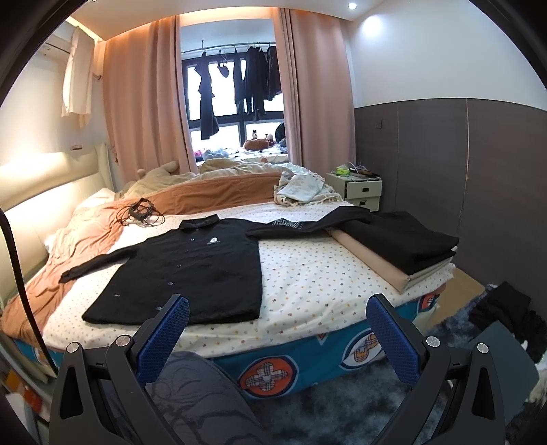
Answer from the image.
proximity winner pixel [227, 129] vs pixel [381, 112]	pixel [381, 112]
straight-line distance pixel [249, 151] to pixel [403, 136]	5.6 feet
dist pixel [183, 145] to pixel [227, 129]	3.7 feet
